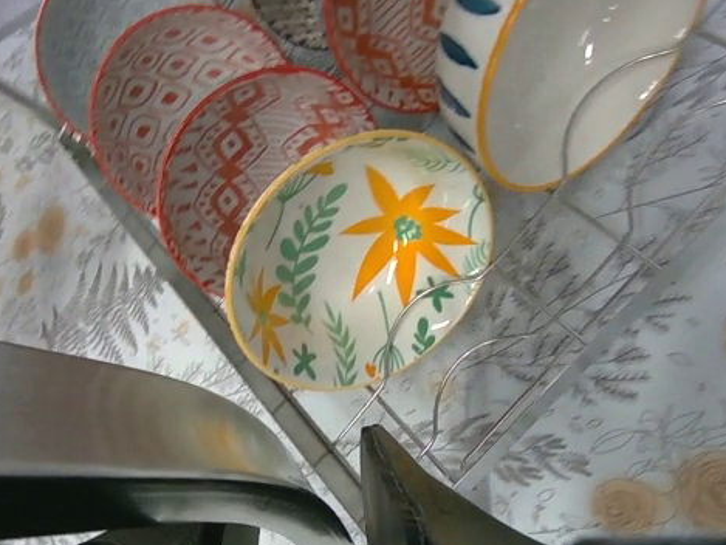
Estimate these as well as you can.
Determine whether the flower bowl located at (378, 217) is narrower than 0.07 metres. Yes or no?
no
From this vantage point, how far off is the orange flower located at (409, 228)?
~0.279 metres
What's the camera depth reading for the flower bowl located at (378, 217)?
~0.277 metres
